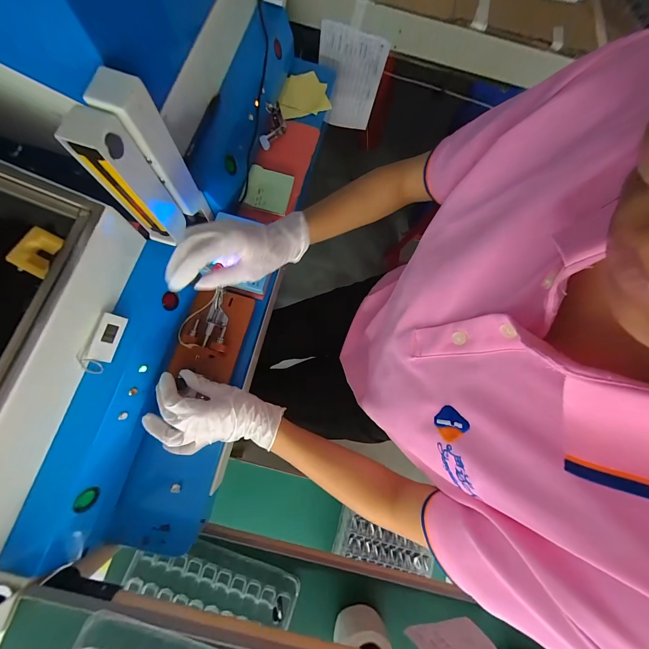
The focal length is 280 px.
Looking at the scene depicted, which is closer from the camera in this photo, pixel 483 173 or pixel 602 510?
pixel 602 510

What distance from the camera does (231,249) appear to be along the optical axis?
28.5 cm

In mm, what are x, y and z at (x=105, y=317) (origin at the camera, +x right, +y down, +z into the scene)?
(-262, -9, 331)

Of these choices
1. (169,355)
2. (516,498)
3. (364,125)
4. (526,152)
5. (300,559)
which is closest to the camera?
(516,498)

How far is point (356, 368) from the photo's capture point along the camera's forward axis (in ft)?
1.485

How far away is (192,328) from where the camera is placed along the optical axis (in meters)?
0.401

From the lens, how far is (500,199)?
0.221m

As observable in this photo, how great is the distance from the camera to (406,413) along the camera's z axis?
0.271 meters

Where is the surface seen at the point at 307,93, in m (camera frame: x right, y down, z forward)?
(-0.033, -0.446, 0.535)

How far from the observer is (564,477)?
158 mm

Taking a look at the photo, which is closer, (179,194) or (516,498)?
(516,498)

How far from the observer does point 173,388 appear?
1.135ft

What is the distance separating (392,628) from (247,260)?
578mm

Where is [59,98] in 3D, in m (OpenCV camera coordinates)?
(-0.282, -0.240, 0.294)

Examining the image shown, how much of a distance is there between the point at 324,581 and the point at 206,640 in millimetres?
238

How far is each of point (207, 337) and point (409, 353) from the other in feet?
0.922

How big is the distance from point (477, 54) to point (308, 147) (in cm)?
39.9

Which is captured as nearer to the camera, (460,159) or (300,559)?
(460,159)

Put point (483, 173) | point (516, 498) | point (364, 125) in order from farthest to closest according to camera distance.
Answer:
point (364, 125), point (483, 173), point (516, 498)

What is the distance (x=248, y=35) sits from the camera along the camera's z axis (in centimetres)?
45.1

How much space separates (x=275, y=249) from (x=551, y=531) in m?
0.318

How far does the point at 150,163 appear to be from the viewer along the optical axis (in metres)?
0.292
